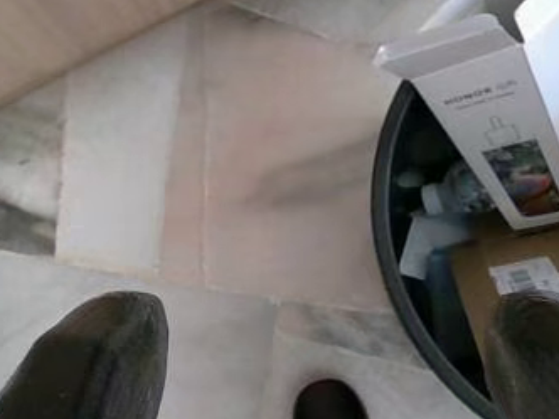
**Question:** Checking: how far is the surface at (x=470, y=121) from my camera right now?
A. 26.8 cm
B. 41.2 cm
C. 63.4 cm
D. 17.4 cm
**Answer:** B. 41.2 cm

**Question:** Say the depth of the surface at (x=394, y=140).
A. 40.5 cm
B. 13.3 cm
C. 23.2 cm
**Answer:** A. 40.5 cm

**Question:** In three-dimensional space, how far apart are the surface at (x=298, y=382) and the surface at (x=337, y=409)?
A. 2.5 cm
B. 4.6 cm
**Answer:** B. 4.6 cm

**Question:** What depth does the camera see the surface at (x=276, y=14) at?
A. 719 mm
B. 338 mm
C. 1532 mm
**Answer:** A. 719 mm

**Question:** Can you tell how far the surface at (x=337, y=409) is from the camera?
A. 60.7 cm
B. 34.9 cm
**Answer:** A. 60.7 cm

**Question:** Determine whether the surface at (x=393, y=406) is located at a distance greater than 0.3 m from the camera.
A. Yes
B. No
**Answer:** A. Yes

